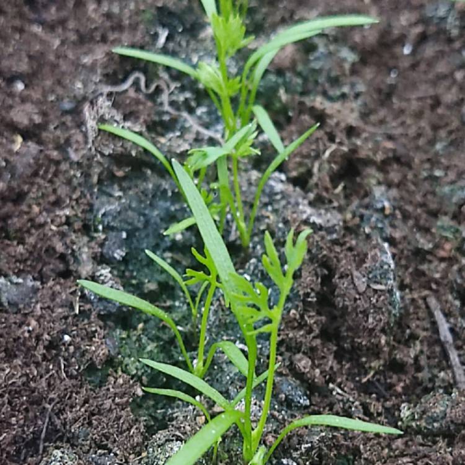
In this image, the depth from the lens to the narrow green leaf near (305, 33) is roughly 19.7 cm.
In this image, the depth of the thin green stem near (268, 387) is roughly 16.3 cm.
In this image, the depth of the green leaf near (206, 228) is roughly 16.5 cm.
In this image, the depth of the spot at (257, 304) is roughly 15.6 cm.
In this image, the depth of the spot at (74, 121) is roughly 21.6 cm.
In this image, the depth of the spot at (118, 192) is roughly 20.9 cm.
